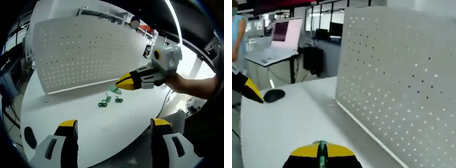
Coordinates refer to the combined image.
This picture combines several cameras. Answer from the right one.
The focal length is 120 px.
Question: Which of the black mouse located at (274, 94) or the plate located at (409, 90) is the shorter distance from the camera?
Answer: The plate is closest.

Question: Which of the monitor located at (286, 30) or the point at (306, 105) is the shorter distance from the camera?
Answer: The point at (306, 105) is closest.

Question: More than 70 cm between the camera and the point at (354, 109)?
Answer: no

